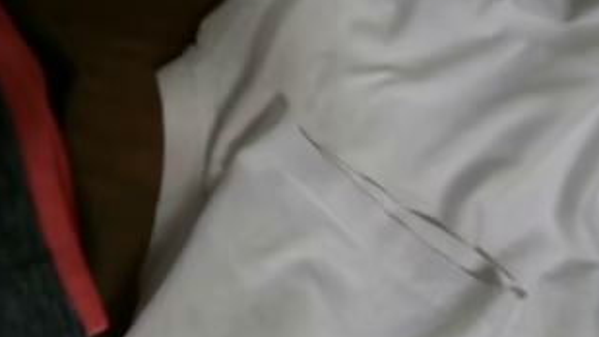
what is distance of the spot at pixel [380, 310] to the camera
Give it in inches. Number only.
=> 12
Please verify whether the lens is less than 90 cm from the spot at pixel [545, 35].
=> yes
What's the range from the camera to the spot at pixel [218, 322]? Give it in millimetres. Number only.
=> 273
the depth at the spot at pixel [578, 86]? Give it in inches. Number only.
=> 14
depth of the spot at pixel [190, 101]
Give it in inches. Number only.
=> 11
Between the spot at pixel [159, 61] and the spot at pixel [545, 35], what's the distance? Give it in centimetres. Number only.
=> 21
